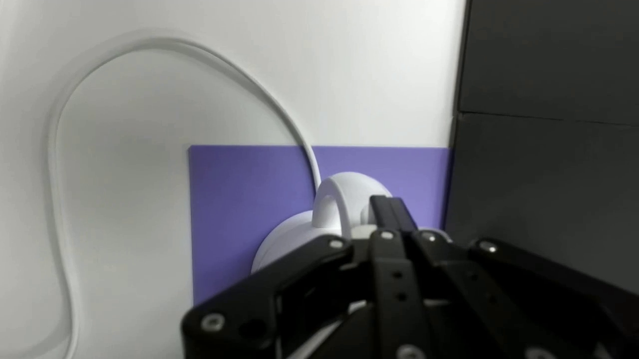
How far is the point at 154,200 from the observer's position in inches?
12.81

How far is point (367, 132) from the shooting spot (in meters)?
0.35

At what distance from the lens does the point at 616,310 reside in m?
0.09

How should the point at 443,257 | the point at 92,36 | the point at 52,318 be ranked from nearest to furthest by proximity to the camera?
the point at 443,257 < the point at 92,36 < the point at 52,318

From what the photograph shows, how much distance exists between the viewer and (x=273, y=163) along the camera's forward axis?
1.110ft

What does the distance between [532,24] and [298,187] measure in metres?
0.28

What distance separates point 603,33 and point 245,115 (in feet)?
1.21

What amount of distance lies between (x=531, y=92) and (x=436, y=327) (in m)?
0.36

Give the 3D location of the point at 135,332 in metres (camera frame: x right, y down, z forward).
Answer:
(-0.173, 0.141, 0.342)

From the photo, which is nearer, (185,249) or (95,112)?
(95,112)

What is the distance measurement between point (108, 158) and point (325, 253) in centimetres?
27.3

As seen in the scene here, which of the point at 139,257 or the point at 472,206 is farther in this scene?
the point at 472,206

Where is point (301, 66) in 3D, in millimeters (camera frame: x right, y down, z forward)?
(-18, -104, 328)

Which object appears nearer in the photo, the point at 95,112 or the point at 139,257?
the point at 95,112

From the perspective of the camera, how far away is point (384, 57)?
0.34 metres

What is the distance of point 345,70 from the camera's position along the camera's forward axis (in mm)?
336

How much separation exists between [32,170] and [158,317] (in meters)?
0.17

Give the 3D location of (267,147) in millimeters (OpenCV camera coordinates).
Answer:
(-49, -31, 335)

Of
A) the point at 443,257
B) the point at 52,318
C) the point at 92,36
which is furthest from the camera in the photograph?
the point at 52,318

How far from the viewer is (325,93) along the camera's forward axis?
13.24 inches

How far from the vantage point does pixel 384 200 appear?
0.531 ft

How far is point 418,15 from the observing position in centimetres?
33.9

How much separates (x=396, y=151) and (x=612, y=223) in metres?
0.27
